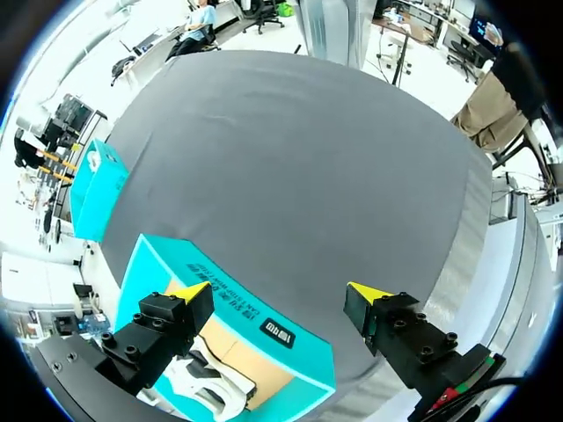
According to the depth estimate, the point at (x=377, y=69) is 976 mm from the camera.
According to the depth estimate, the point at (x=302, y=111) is 393 mm from the camera.
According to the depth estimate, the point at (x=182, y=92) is 526 mm from the camera.
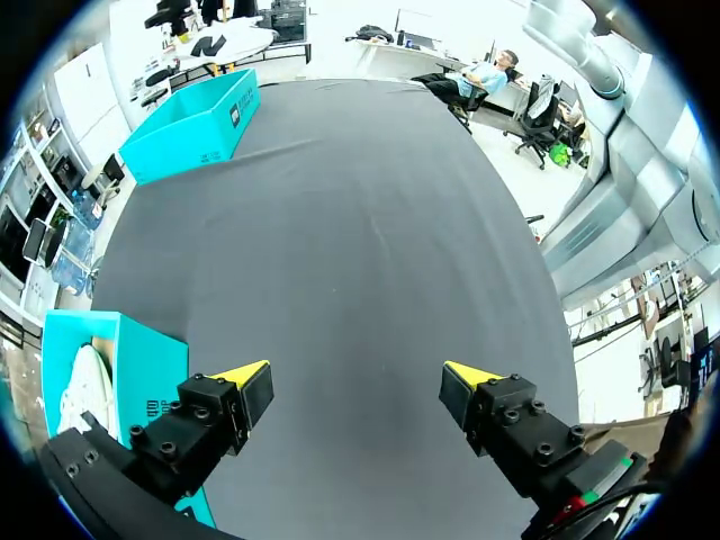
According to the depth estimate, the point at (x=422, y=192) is 425 mm from the camera.
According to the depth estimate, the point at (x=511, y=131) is 2410 mm from the camera.
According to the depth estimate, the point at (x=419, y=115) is 598 mm from the camera.
